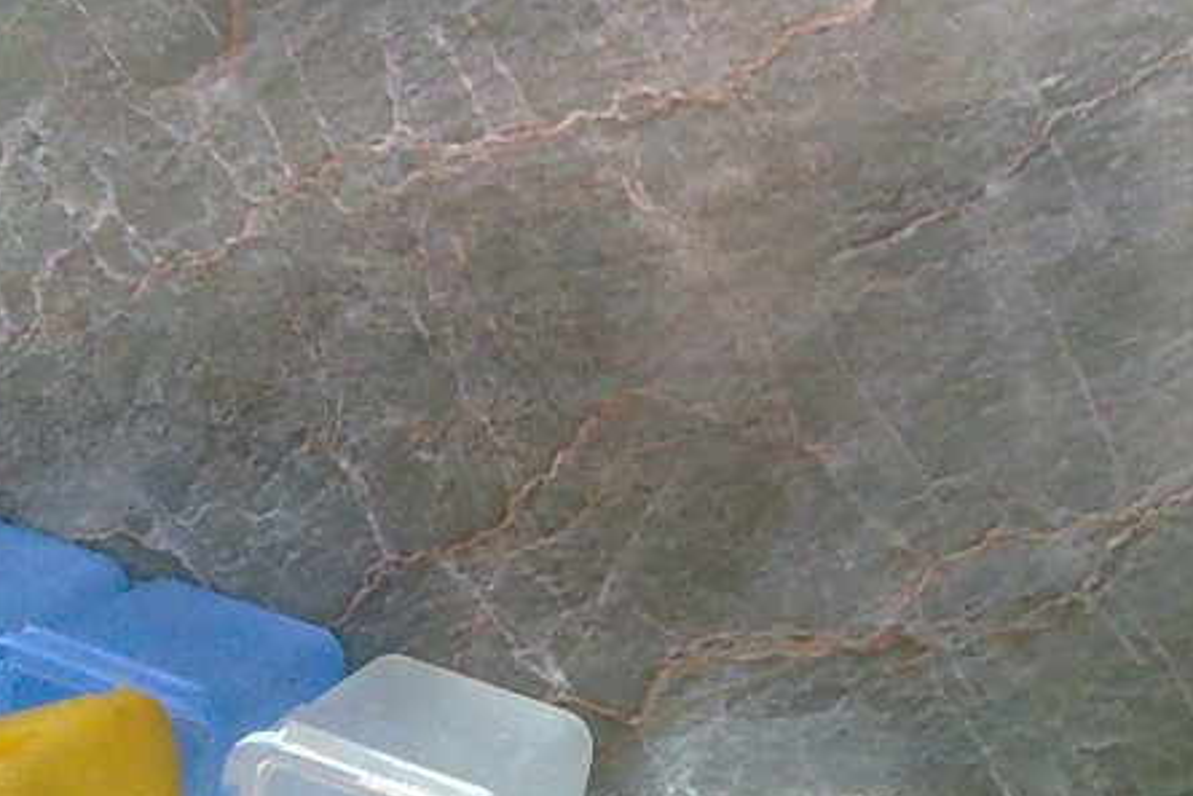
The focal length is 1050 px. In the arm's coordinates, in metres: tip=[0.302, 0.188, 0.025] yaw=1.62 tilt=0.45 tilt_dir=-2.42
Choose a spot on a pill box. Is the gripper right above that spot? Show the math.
Pill box: at (124, 639)
Spot straight below the gripper: (733, 690)
Error right in the image ≈ -0.056 m
Error up in the image ≈ 0.006 m
Image right, in the arm's axes = (cos(yaw), sin(yaw)) = (cos(1.62), sin(1.62)) = (-0.049, 0.999)
Image up, in the arm's axes = (-sin(yaw), cos(yaw)) = (-0.999, -0.049)
Move = error right * image right + error up * image up = -0.056 * (-0.049, 0.999) + 0.006 * (-0.999, -0.049) = (-0.003, -0.056) m
New position = tip + move = (0.302, 0.188) + (-0.003, -0.056) = (0.299, 0.132) m
Length of the move = sqrt((-0.003)^2 + (-0.056)^2) = 0.056 m
Lined up (within 0.02 m)? 0.056 >= 0.02, so no
